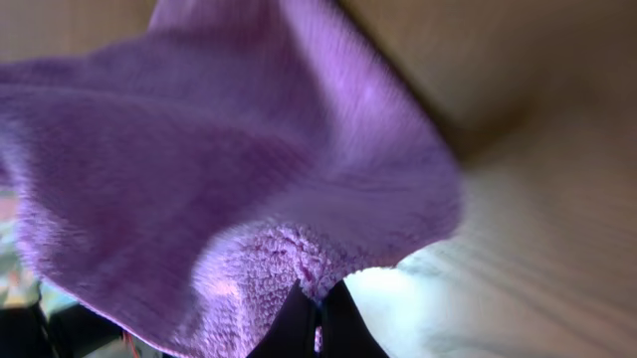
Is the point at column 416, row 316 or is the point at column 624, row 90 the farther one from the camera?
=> The point at column 416, row 316
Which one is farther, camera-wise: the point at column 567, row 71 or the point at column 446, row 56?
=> The point at column 446, row 56
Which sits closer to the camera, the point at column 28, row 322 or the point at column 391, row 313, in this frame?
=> The point at column 391, row 313
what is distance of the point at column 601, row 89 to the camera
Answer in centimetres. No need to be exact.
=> Roughly 14 centimetres
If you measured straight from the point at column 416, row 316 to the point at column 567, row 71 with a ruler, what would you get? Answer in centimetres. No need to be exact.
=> Roughly 16 centimetres
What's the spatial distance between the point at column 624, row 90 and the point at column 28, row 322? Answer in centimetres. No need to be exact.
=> Roughly 50 centimetres
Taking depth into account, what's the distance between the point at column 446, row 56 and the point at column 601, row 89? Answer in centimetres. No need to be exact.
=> Roughly 7 centimetres
